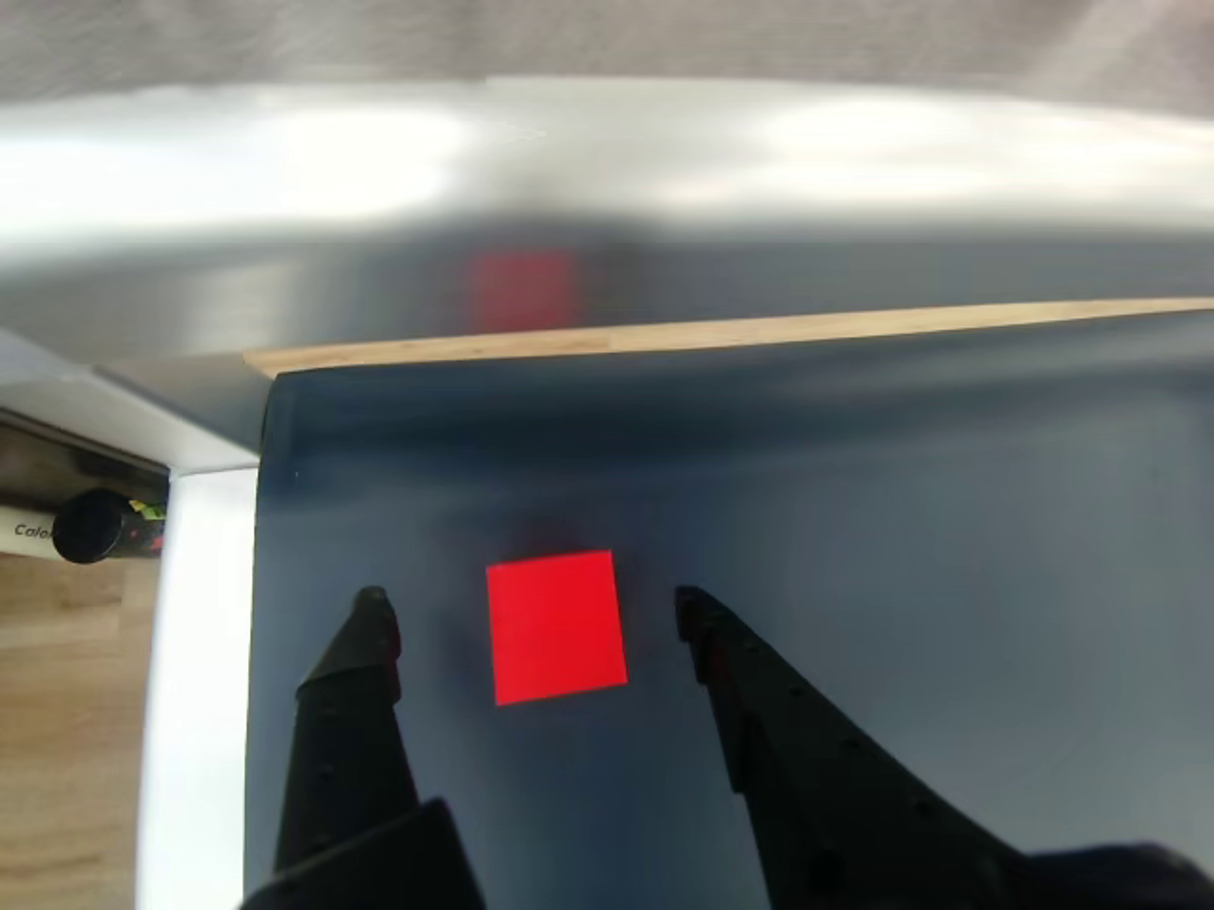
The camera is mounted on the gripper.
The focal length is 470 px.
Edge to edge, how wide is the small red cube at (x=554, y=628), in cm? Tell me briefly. Around 3.0 cm across.
